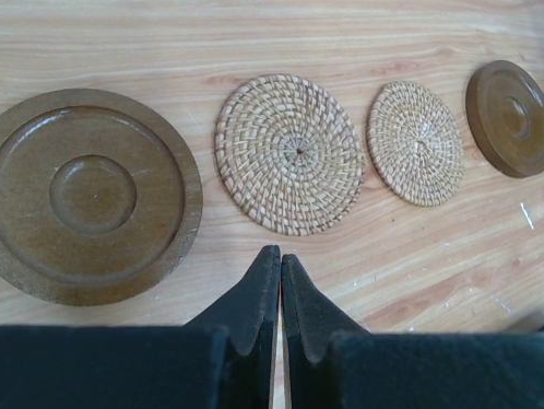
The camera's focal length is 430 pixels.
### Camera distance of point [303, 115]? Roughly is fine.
approximately 283 mm

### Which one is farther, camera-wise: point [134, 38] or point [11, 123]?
point [134, 38]

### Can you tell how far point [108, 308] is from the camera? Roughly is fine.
approximately 214 mm

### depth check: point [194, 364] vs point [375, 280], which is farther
point [375, 280]

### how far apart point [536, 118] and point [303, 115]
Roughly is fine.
approximately 253 mm

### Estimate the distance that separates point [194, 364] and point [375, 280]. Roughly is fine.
approximately 270 mm

